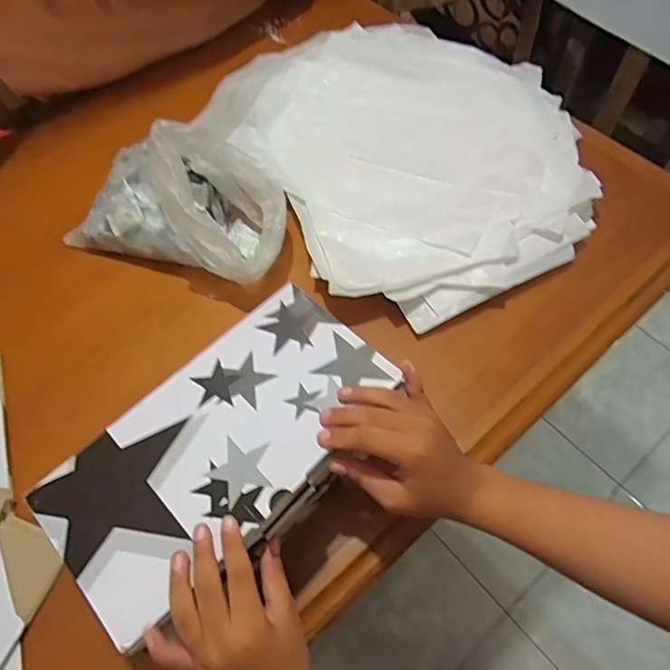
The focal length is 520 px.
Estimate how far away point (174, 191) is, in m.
0.540
